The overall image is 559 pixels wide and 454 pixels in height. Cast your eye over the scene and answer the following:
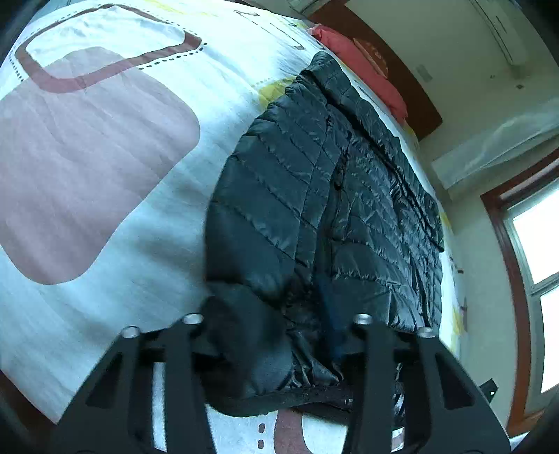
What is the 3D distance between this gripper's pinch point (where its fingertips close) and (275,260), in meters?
0.015

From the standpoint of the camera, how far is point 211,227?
121 mm

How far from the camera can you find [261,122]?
18.0cm

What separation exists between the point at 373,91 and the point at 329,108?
3.804 ft

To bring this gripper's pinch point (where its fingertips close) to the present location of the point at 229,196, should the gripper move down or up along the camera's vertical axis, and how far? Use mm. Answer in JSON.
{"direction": "up", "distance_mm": 53}

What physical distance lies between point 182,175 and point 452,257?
1021 millimetres

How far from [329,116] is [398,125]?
3.782 feet

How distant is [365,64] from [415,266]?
1.368m

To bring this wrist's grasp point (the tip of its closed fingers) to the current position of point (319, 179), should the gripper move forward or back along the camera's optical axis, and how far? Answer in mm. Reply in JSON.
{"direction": "forward", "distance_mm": 62}

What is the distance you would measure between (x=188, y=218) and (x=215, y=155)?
0.181 ft

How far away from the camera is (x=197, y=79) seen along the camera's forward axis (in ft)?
0.525

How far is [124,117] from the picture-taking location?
0.106m

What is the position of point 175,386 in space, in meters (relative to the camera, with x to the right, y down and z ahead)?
(-0.031, 0.047, 0.044)

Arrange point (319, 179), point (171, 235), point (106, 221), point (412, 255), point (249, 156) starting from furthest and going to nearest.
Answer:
point (412, 255) → point (319, 179) → point (249, 156) → point (171, 235) → point (106, 221)

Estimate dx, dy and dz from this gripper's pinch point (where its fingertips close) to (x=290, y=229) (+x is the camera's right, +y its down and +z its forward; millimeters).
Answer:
(7, -33, 18)

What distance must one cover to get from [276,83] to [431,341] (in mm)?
313

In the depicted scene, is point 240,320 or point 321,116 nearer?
point 240,320

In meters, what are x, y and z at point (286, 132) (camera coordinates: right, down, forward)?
(0.005, -0.087, 0.188)

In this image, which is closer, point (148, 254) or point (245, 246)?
point (148, 254)

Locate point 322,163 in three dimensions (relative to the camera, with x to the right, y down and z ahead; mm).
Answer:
(42, -62, 206)

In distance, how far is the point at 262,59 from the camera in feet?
0.849

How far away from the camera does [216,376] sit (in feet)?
0.233

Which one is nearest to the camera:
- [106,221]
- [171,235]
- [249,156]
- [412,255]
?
[106,221]

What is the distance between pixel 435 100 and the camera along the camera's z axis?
1.336m

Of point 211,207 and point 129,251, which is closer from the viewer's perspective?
point 129,251

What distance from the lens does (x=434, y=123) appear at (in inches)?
56.79

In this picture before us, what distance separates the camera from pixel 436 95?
1302mm
